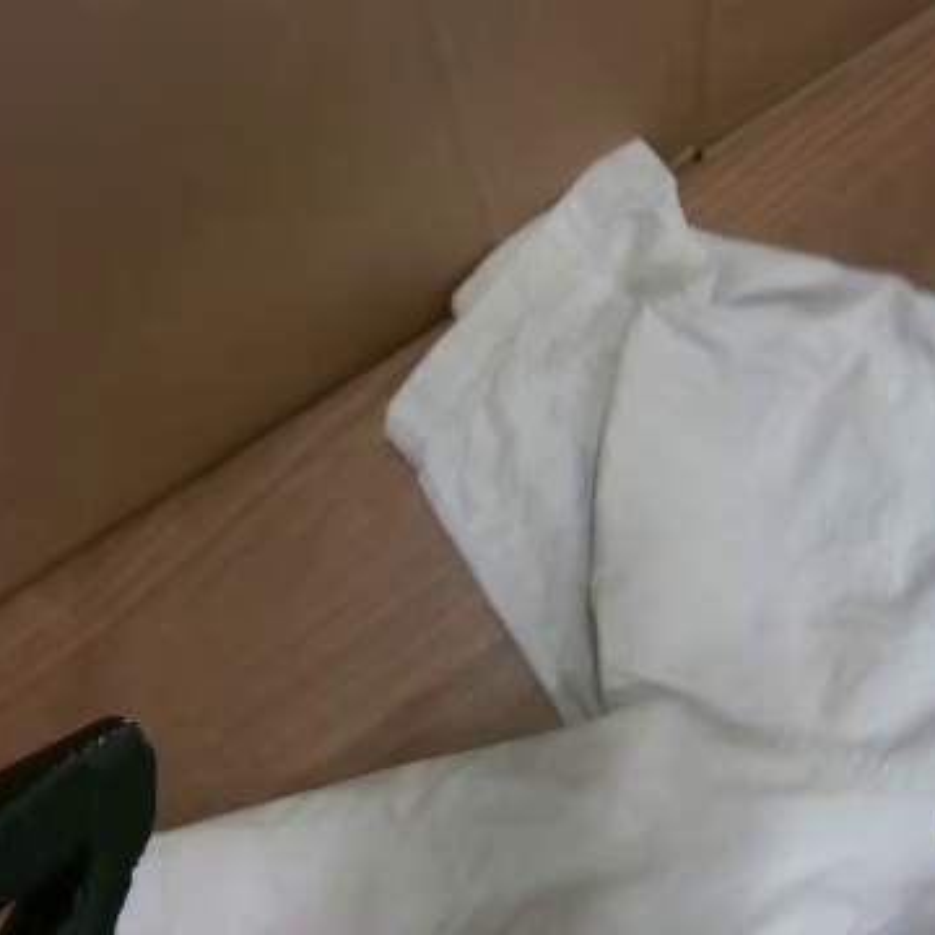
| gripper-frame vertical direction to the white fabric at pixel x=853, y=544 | Down. |
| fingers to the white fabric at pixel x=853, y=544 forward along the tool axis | 28.0 centimetres. |
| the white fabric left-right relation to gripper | Right. |
